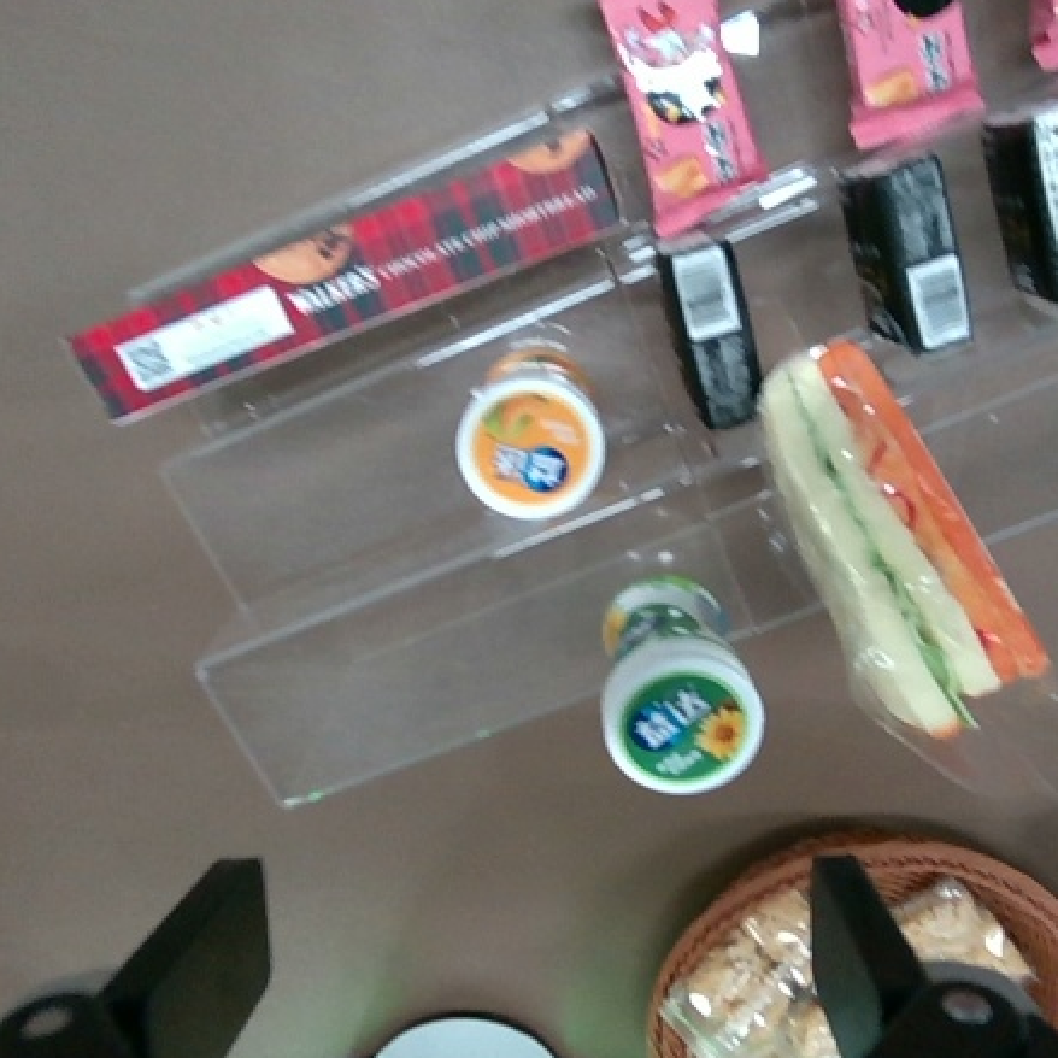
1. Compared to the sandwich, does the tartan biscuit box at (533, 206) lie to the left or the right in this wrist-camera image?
left
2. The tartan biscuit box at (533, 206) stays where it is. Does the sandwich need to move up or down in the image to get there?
up
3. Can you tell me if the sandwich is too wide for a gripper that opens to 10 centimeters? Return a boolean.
false
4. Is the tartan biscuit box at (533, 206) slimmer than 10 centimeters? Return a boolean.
true
